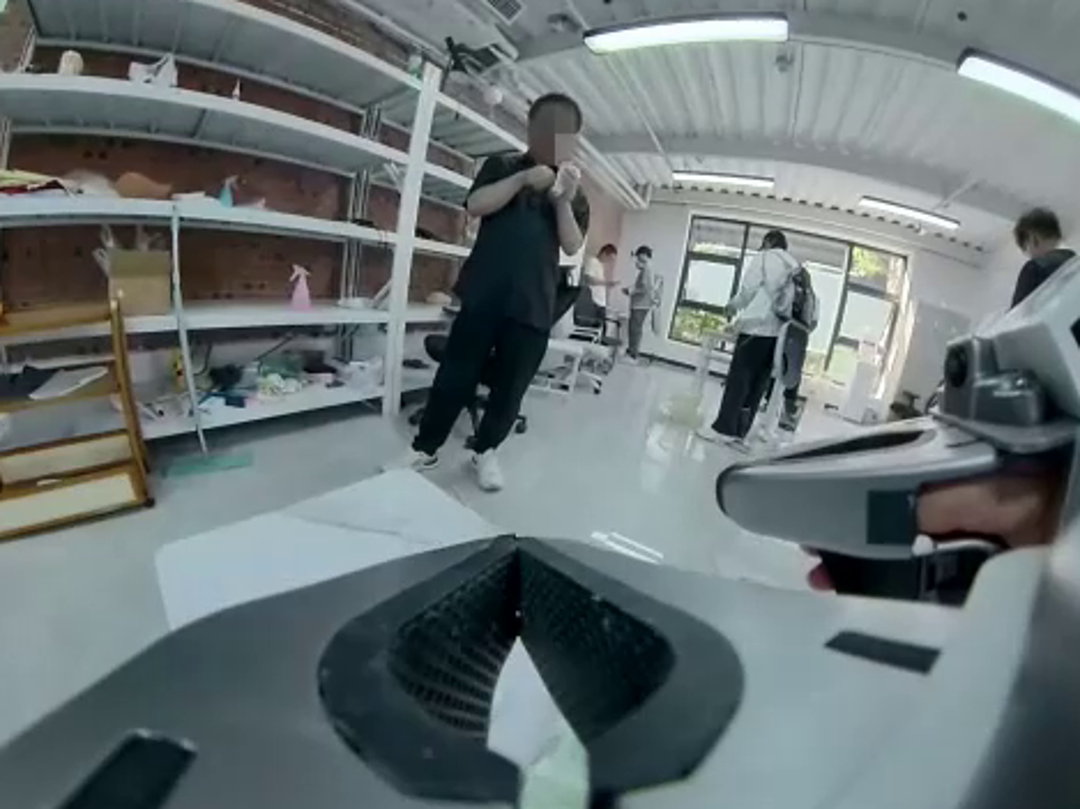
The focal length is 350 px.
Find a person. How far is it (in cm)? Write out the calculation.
Position in the image: (514, 289)
Edges: (458, 277), (557, 298)
Size in pixels = √((557 - 458)² + (298 - 277)²) = 101 px
Actual size ≈ 38.2 cm
Distance from the camera = focal length · actual size / size in pixels = 350 · 38.2 / 101 = 132.4 cm
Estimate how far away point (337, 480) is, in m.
1.279
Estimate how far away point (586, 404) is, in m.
2.788
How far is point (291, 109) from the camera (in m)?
1.498
